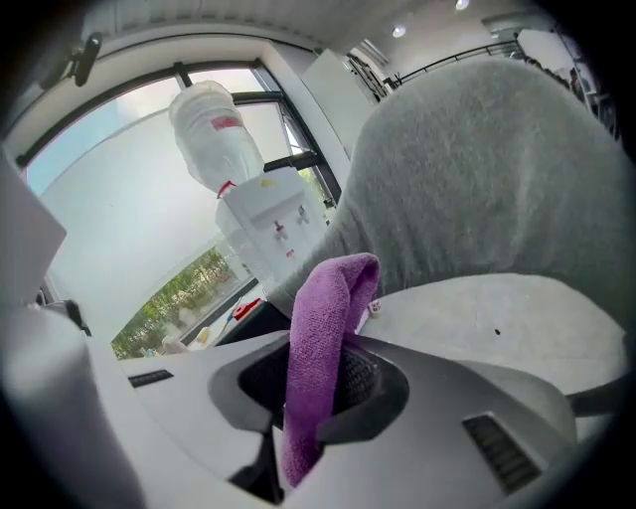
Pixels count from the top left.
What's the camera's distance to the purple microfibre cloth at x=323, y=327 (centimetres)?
7.9 centimetres or so.
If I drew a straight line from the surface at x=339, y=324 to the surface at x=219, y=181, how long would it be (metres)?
Approximately 0.578 metres.
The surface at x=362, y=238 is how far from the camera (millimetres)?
I'd estimate 200 millimetres.
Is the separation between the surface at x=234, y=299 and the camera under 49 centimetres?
No
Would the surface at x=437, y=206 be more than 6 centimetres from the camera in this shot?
Yes
